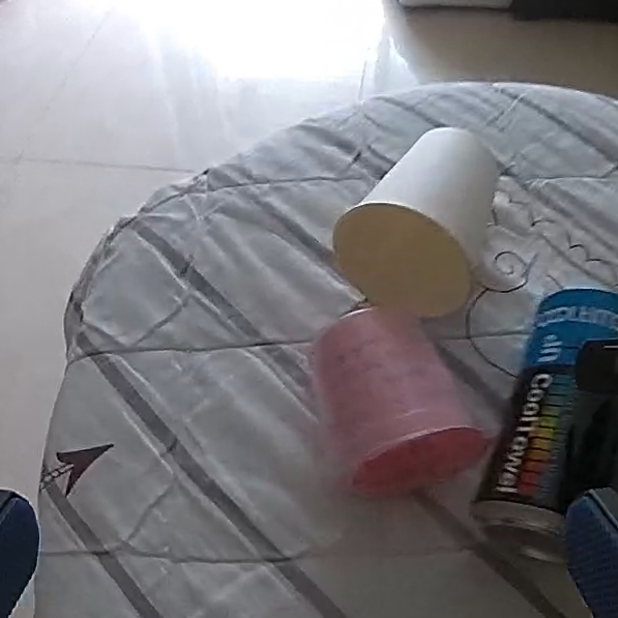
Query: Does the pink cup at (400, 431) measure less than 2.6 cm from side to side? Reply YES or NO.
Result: NO
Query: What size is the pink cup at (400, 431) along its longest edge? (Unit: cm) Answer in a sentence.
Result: Judging from the image, the pink cup at (400, 431) is about 8.2 cm long.
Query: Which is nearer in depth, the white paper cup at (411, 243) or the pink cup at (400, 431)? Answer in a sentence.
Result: Of the pink cup at (400, 431) and the white paper cup at (411, 243), the one nearer the lens is the pink cup.
